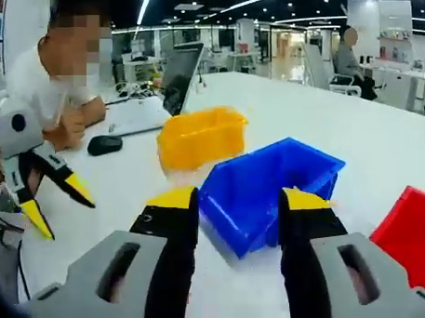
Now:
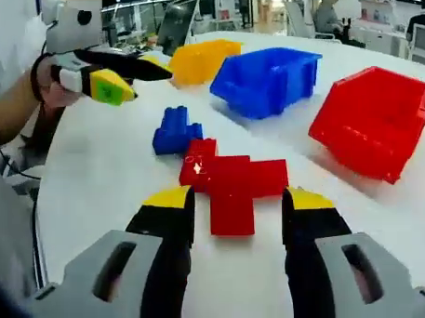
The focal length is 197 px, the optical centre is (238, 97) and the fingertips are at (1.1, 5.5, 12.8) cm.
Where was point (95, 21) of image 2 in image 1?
[31, 127]
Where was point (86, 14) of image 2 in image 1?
[20, 121]
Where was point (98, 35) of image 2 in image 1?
[37, 137]
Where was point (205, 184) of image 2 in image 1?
out of view
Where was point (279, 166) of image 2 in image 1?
out of view
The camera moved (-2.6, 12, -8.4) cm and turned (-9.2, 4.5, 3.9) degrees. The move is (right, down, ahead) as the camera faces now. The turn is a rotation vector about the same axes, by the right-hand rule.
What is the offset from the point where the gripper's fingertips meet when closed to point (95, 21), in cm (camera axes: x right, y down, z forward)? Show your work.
Same point in image 1: (31, 127)
Lens distortion: too large to triangulate
Depth ~ 18.7 cm
Right of the camera ~ -18.1 cm
Down from the camera ~ -9.6 cm
From the fingertips = (right, down, depth) - fingertips = (-18.1, -9.6, 18.7) - (1.1, 5.5, 12.8) = (-19.2, -15.1, 5.9) cm
If I closed now, would that point be between the fingertips? no
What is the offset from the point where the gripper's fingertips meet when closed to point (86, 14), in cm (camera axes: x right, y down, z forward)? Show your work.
Same point in image 1: (20, 121)
Lens distortion: too large to triangulate
Depth ~ 17.0 cm
Right of the camera ~ -18.4 cm
Down from the camera ~ -10.1 cm
From the fingertips = (right, down, depth) - fingertips = (-18.4, -10.1, 17.0) - (1.1, 5.5, 12.8) = (-19.5, -15.6, 4.2) cm
If I closed now, would that point be between the fingertips? no
